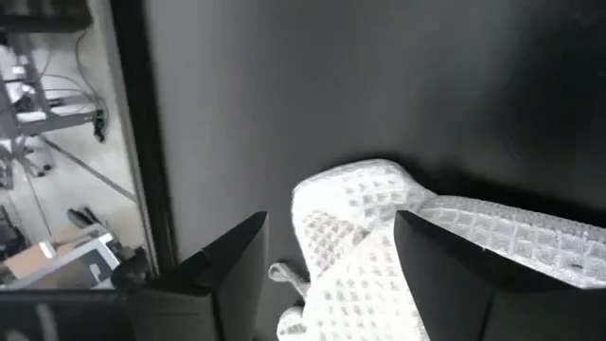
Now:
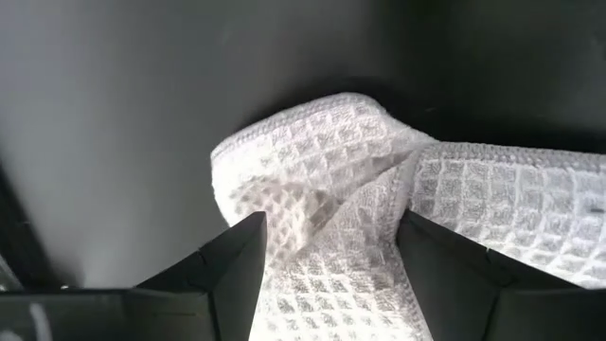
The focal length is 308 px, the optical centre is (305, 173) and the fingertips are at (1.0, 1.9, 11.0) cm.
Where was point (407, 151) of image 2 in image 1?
[416, 201]
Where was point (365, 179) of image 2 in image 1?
[387, 217]
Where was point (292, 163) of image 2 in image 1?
[341, 201]
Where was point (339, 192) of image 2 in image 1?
[368, 224]
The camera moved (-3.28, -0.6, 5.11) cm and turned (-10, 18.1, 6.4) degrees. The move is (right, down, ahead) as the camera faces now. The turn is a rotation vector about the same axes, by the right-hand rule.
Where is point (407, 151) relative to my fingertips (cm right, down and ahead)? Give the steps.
Match in image 1: (416, 201)
Lens distortion: small
Corrected for the turn = (416, 201) rotated by (10, -18.1, -6.4) degrees = (314, 140)
Disparity in x = 314 - 407 = -93 px
Pixels from centre = 314 - 305 = 9 px
Depth = (focal length × move right - pixels from centre × move ahead) / disparity = (308 × (-3.28) - 9 × 5.11) / (-93) = (-1010.24 - 45.99) / (-93) = -1056.23 / (-93) = 11.4 cm
Right of the camera = (x - centre x) × depth / focal length = (407 - 305) × 11.4 / 308 = 3.8 cm
Down from the camera = (y - centre y) × depth / focal length = (151 - 173) × 11.4 / 308 = -0.8 cm
Offset = (right, down, depth) - fingertips = (3.8, -0.8, 11.4) - (1.0, 1.9, 11.0) = (2.8, -2.7, 0.4) cm
Between the fingers? no
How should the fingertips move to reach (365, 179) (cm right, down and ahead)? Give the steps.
Match in image 1: (387, 217)
Lens distortion: small
Corrected for the turn = (387, 217) rotated by (10, -18.1, -6.4) degrees = (289, 158)
Disparity in x = 289 - 365 = -76 px
Pixels from centre = 289 - 305 = -16 px
Depth = (focal length × move right - pixels from centre × move ahead) / disparity = (308 × (-3.28) - (-16) × 5.11) / (-76) = (-1010.24 - (-81.76)) / (-76) = -928.48 / (-76) = 12.2 cm
Right of the camera = (x - centre x) × depth / focal length = (365 - 305) × 12.2 / 308 = 2.4 cm
Down from the camera = (y - centre y) × depth / focal length = (179 - 173) × 12.2 / 308 = 0.2 cm
Offset = (right, down, depth) - fingertips = (2.4, 0.2, 12.2) - (1.0, 1.9, 11.0) = (1.4, -1.7, 1.2) cm
Between the fingers? no
